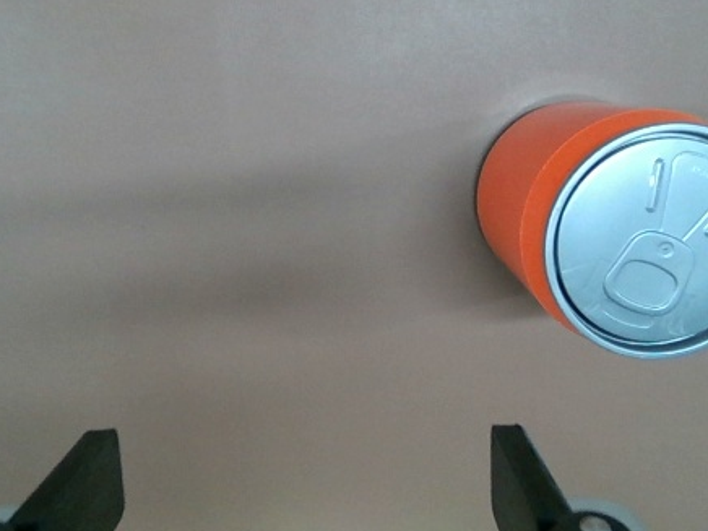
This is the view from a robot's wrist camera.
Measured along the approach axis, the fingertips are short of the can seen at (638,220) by 10.3 in.
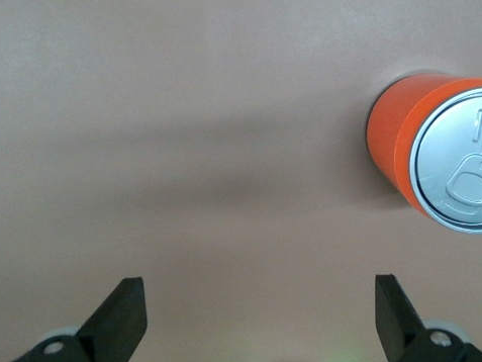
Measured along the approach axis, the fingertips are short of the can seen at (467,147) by 10.3 in.
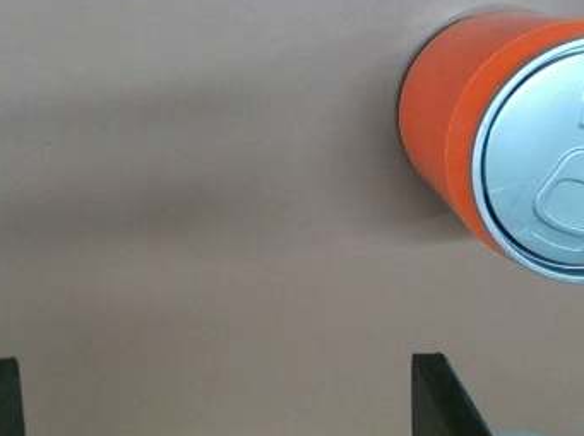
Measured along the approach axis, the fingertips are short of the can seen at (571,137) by 10.3 in.
